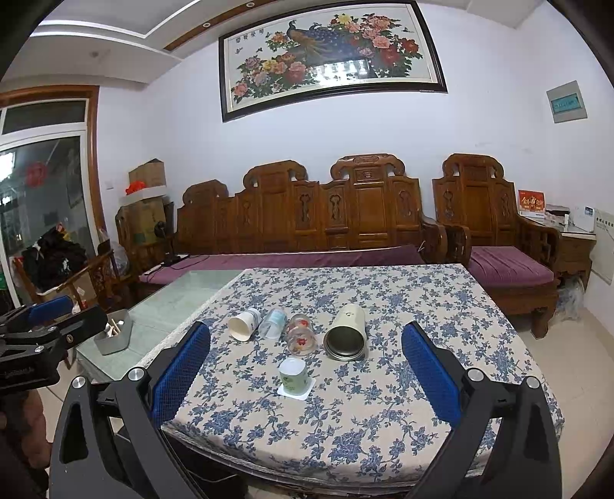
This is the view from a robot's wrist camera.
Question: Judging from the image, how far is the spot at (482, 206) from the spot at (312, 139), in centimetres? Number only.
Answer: 133.5

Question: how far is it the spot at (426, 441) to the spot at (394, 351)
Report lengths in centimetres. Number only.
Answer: 24.0

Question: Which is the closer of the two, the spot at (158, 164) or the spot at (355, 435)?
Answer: spot at (355, 435)

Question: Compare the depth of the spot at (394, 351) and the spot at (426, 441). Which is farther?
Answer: spot at (394, 351)

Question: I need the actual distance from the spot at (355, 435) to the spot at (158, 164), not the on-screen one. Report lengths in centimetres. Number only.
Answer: 261.7

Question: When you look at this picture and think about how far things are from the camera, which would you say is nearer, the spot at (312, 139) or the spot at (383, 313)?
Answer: spot at (383, 313)

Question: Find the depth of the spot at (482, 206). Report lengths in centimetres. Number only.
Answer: 129.4

